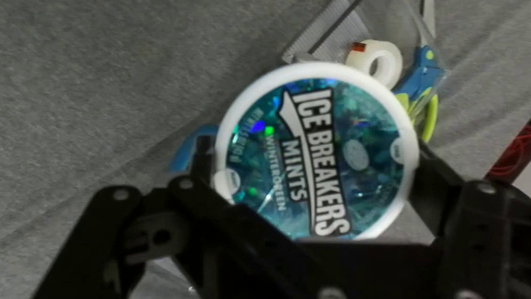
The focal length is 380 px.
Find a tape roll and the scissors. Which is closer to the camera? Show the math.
Tape roll: pixel (377, 53), depth ≈ 36.0 cm
Scissors: pixel (419, 82), depth ≈ 40.1 cm
Compare the depths: 36.0 < 40.1
Closer: tape roll
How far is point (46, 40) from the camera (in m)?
0.277
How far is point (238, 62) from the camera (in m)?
0.337
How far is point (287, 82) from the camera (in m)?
0.139
